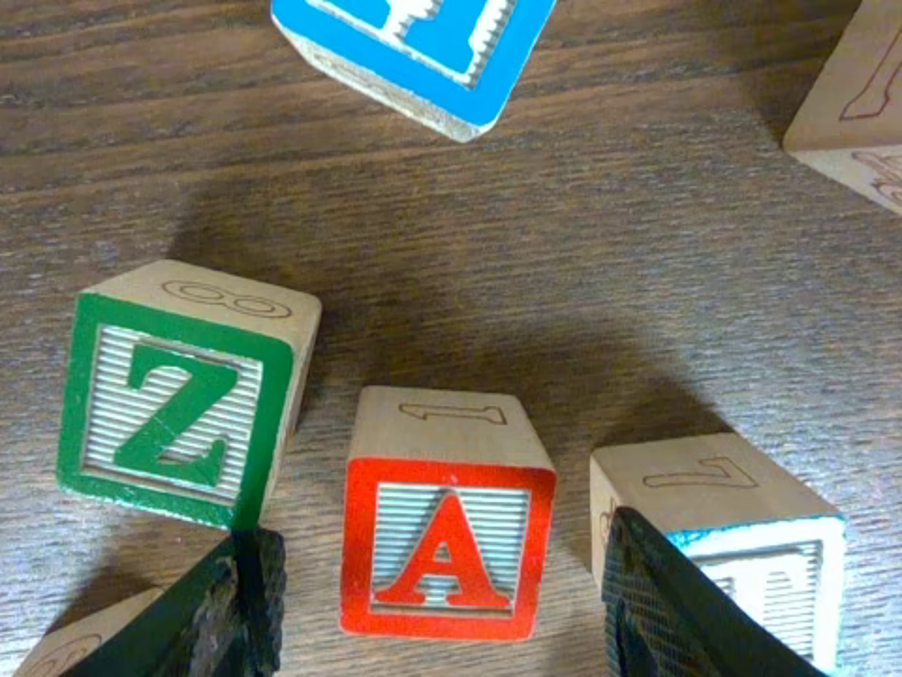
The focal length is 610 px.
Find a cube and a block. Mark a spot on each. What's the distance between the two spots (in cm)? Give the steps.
Cube: pixel (731, 508), depth ≈ 9.5 cm
Block: pixel (448, 471), depth ≈ 8.8 cm
Difference across the image ≈ 4.6 cm
Depth difference = 9.5 − 8.8 = 0.7 cm
Total distance = √(difference across the image² + depth difference²) = √(4.6² + 0.7²) = 4.7 cm
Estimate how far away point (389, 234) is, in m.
0.110
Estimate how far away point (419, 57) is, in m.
0.074
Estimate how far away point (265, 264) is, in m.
0.110
